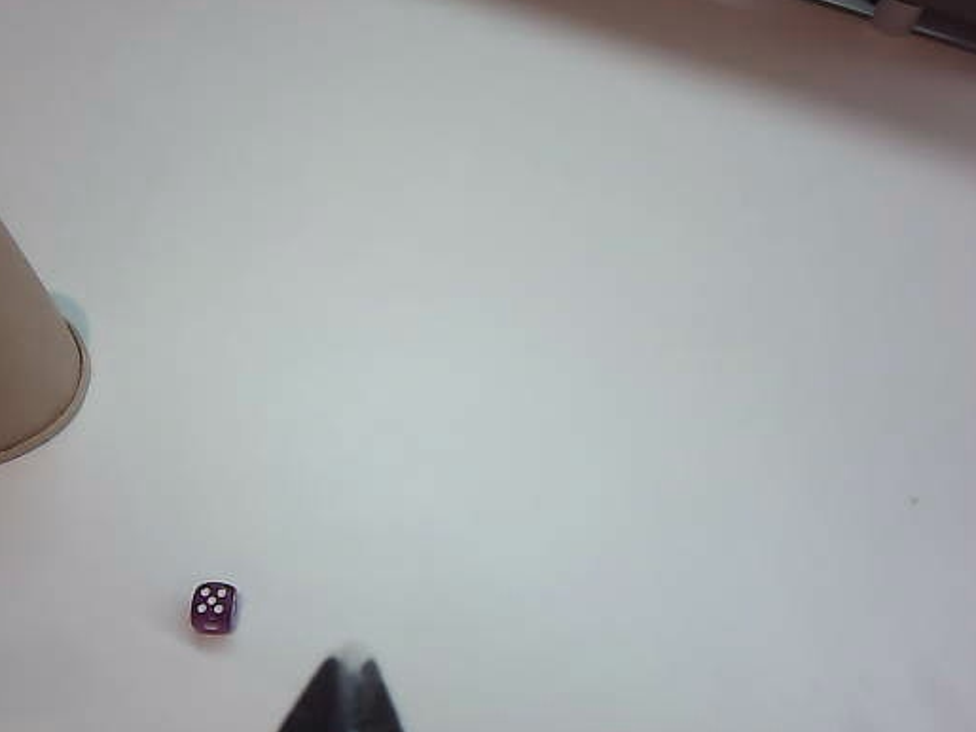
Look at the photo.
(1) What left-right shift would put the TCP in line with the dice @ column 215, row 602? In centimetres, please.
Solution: left by 5.8 cm
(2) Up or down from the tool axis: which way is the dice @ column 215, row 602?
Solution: down
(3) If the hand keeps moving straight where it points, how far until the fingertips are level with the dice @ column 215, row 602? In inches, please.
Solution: 4.5 in
